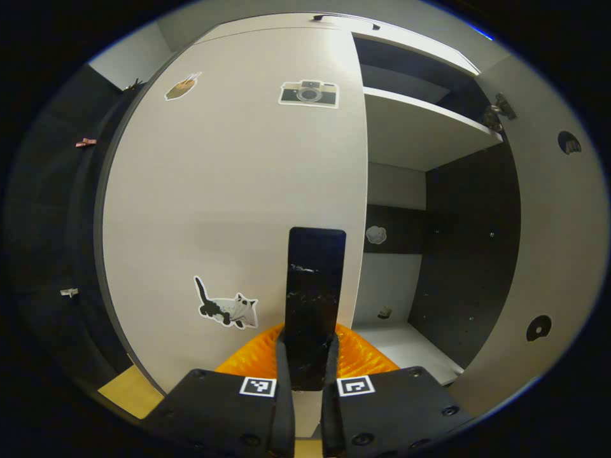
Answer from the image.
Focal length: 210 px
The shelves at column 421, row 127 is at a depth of 0.238 m.
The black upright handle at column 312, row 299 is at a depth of 0.109 m.
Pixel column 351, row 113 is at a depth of 0.146 m.
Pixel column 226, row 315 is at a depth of 0.147 m.
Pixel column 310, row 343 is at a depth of 0.107 m.
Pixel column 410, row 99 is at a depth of 0.186 m.
